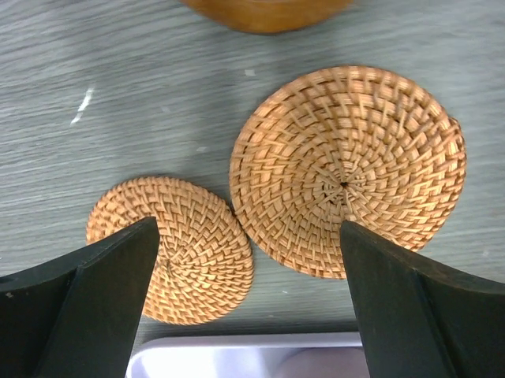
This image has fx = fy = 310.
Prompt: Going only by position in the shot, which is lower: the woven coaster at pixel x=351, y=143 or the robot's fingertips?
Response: the robot's fingertips

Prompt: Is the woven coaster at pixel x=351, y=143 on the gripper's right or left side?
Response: right

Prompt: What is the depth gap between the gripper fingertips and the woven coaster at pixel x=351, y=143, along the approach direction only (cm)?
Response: 2.0 cm

